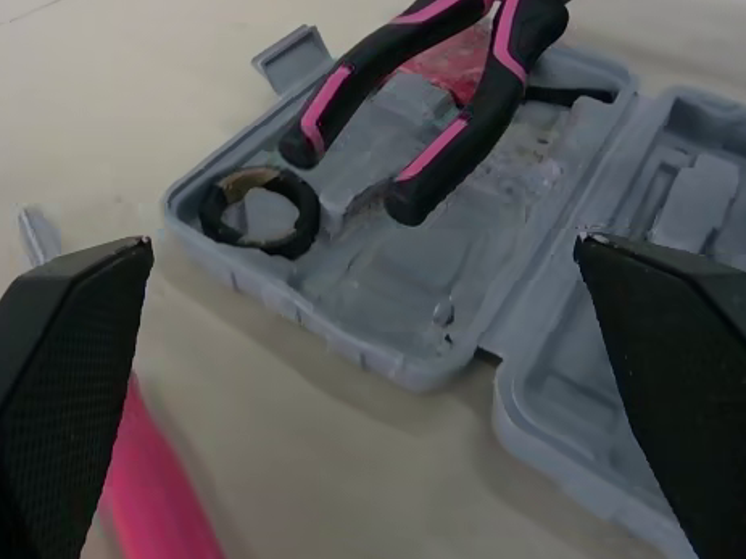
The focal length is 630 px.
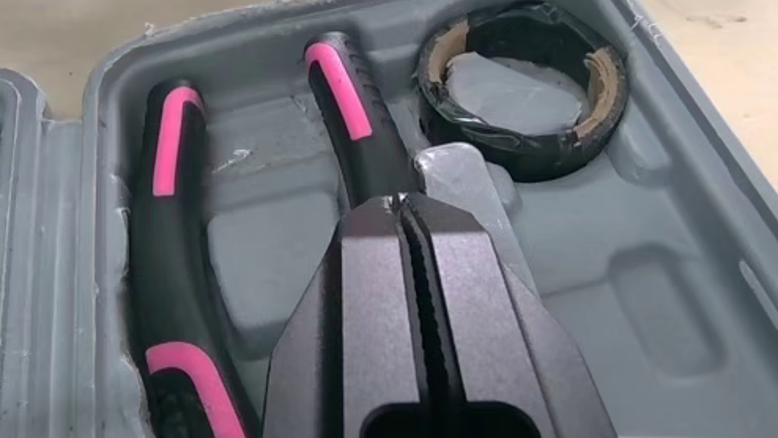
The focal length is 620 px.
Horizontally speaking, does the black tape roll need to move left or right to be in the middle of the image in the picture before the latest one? right
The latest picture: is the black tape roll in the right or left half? right
